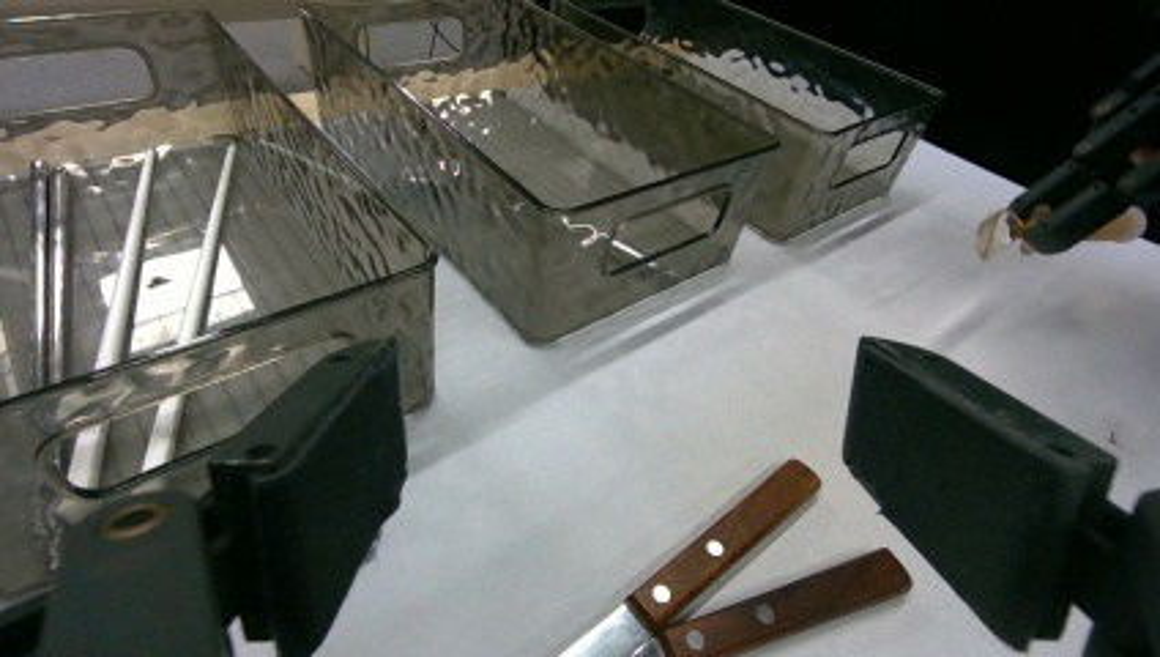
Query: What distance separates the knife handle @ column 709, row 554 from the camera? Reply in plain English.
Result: 20.7 centimetres, roughly.
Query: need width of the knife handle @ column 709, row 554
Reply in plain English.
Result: That'd be about 1.5 centimetres.
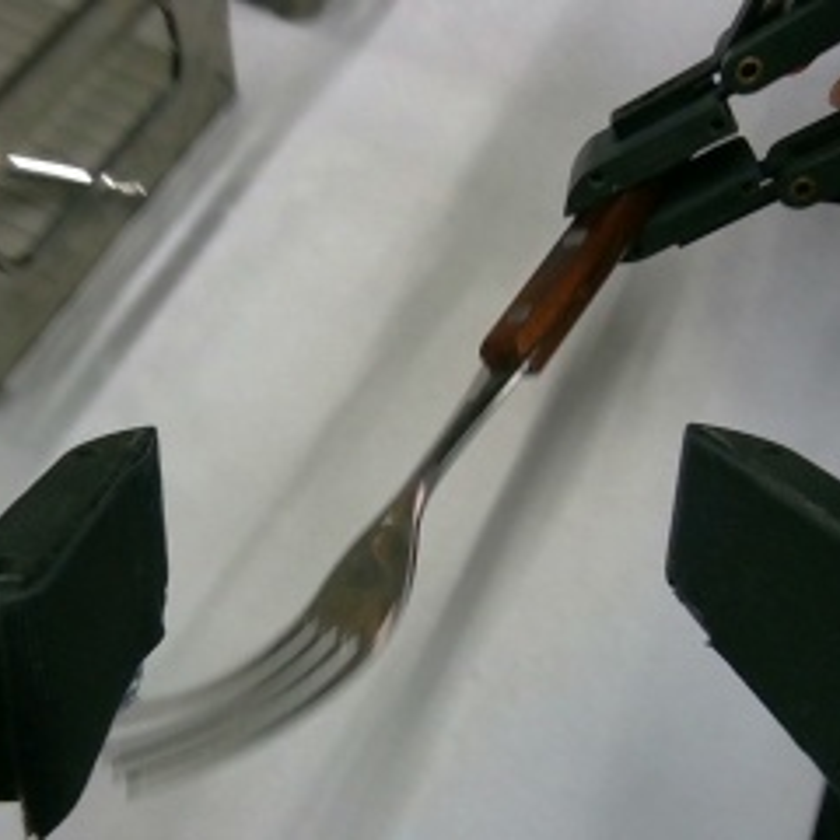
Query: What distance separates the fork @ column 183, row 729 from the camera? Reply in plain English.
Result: 18.9 centimetres, roughly.
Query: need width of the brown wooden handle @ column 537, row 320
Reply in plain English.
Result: That'd be about 1.2 centimetres.
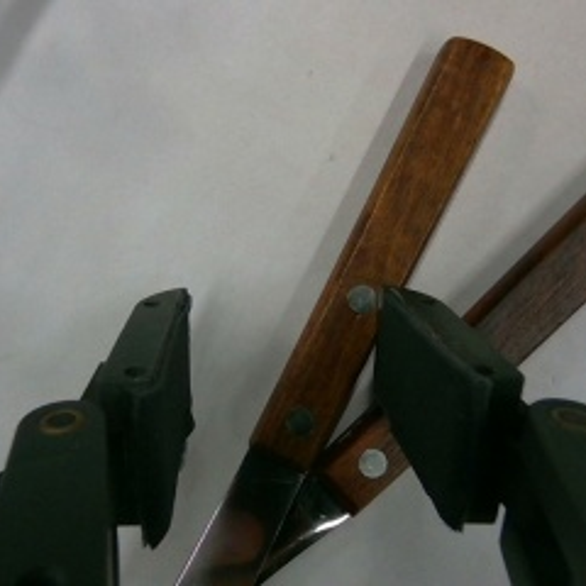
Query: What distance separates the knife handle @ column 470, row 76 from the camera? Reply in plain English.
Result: 11.1 centimetres, roughly.
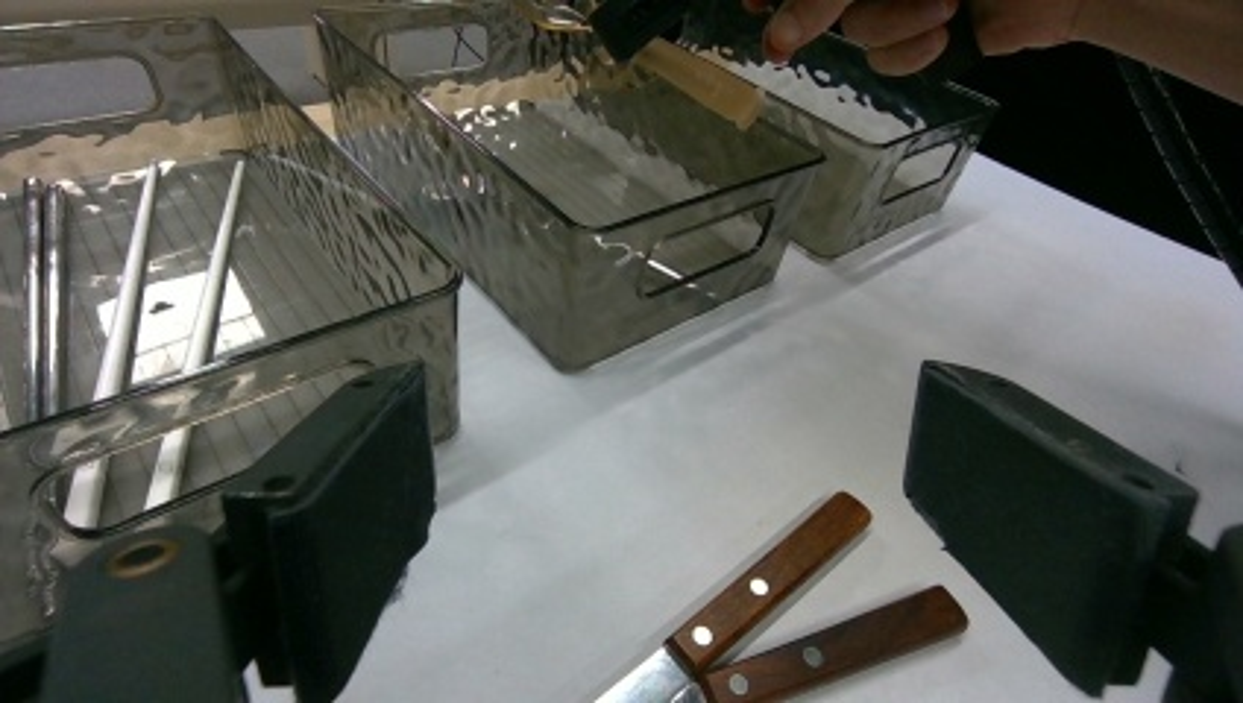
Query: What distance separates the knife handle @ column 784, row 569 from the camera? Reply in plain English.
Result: 21.7 centimetres, roughly.
